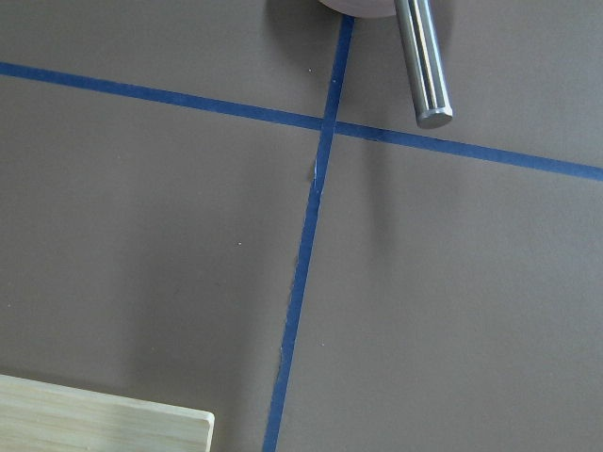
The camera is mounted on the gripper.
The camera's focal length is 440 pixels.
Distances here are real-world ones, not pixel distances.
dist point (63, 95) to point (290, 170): 190 mm
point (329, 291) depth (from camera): 336 mm
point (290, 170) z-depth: 342 mm
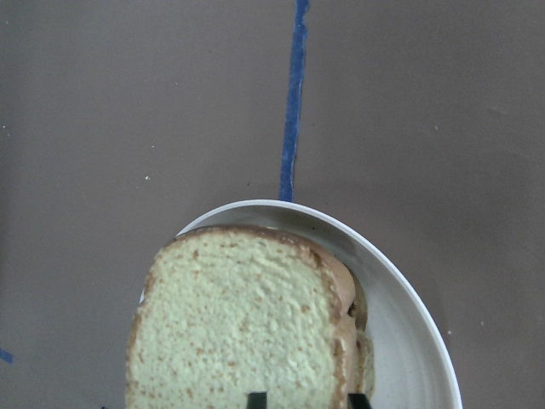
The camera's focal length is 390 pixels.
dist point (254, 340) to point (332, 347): 35 mm
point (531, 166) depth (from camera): 175 mm
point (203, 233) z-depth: 194 mm
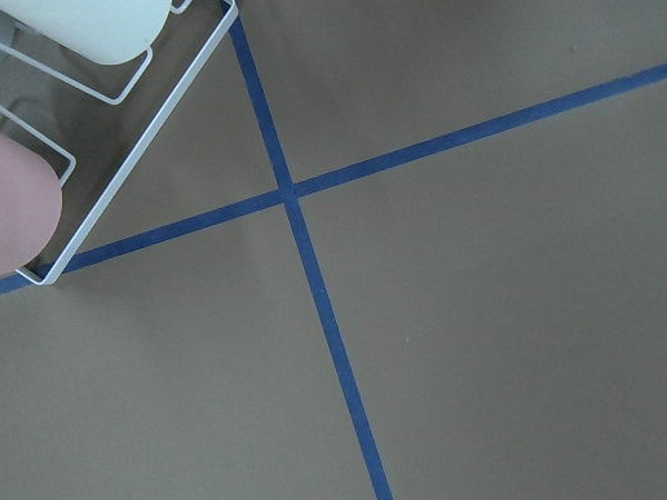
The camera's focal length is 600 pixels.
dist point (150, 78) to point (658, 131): 333 mm
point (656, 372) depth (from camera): 386 mm
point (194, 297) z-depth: 393 mm
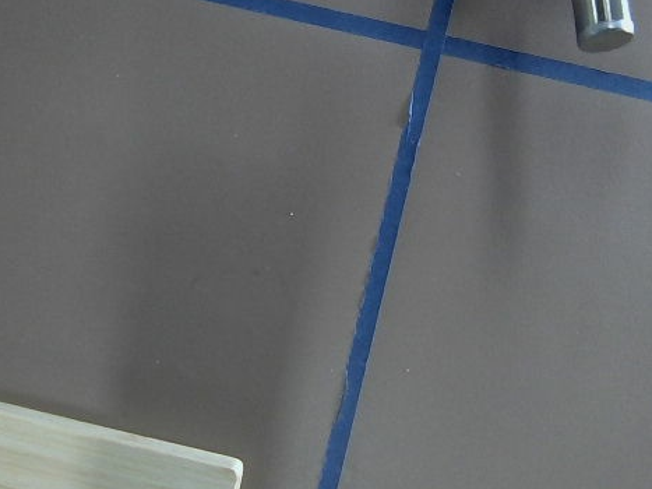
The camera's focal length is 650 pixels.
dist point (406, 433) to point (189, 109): 203 mm
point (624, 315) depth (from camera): 327 mm
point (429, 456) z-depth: 335 mm
